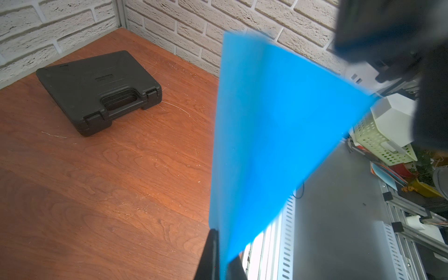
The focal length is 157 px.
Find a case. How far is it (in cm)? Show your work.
Location: (96, 89)
Opposite edges: (87, 58), (116, 119)
Apparent span = sqrt((116 - 87)^2 + (119 - 58)^2) = 68 px
Physical span ≈ 19.0 cm
Depth = focal length * physical span / apparent span = 157 * 19.0 / 68 = 43.9 cm
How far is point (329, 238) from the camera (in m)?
0.463
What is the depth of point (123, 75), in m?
0.449
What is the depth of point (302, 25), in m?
0.502
